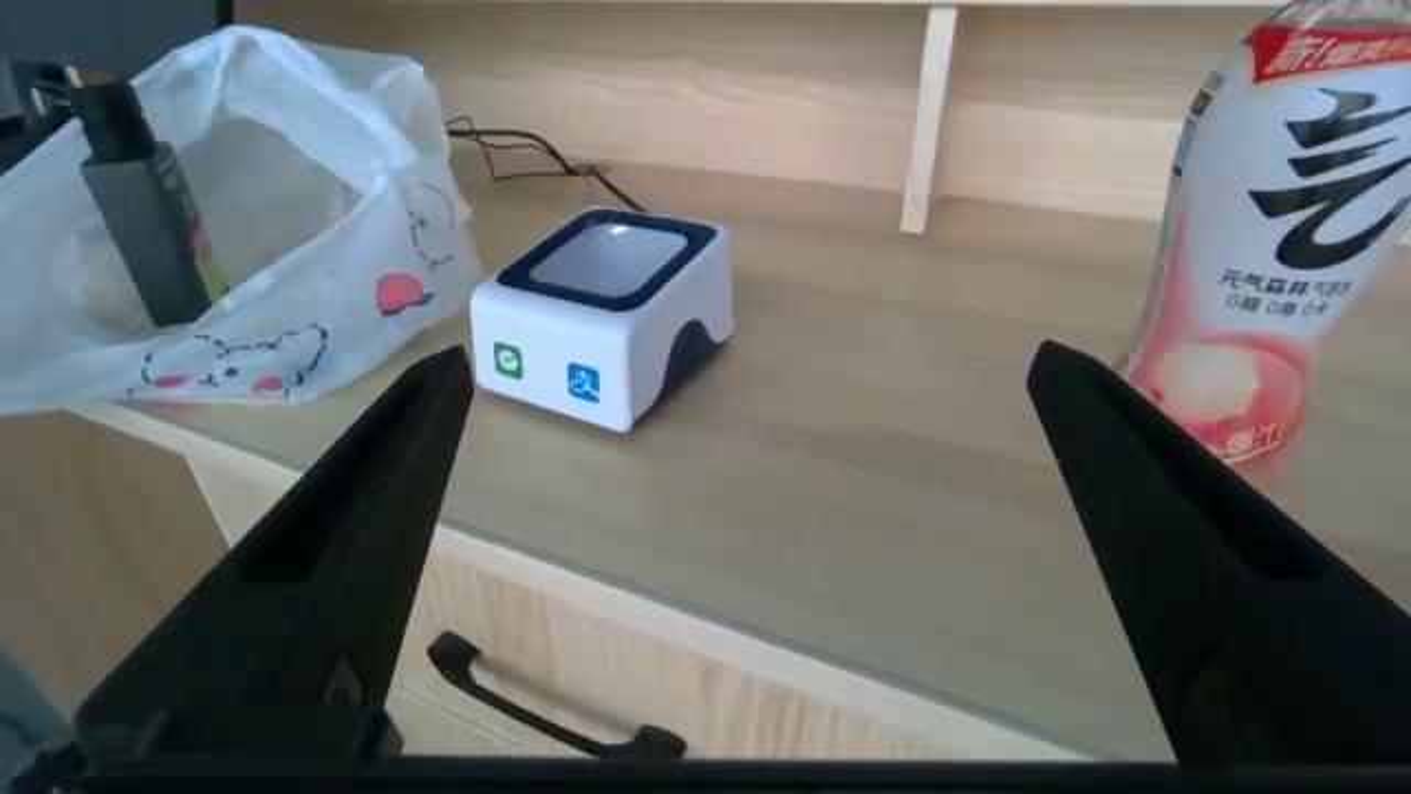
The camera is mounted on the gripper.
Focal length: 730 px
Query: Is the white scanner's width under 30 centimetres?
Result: yes
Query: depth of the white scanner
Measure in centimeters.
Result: about 32.3 centimetres
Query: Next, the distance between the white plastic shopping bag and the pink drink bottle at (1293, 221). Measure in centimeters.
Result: about 43.6 centimetres
